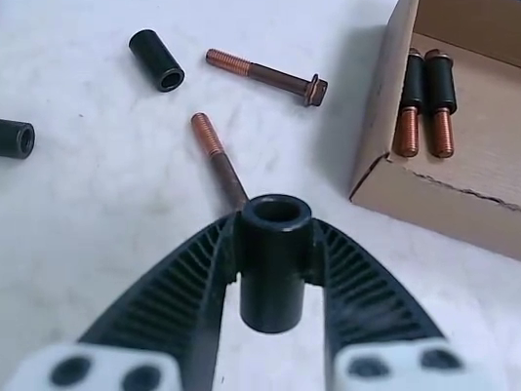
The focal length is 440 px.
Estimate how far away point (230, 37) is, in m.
0.282
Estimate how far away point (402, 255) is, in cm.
22.9
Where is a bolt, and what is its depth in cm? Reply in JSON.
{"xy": [312, 91], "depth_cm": 25.5}
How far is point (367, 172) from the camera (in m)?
0.212
